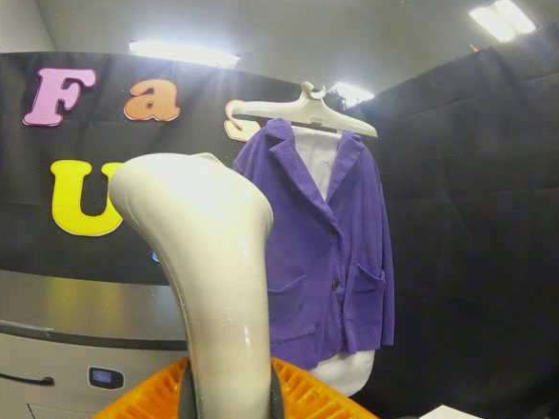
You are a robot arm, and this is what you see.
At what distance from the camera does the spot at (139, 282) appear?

1.007 m or so.

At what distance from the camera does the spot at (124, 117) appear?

1.060 m or so.

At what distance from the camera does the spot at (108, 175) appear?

1.003 m or so.

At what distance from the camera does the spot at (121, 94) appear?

1.060 m or so.

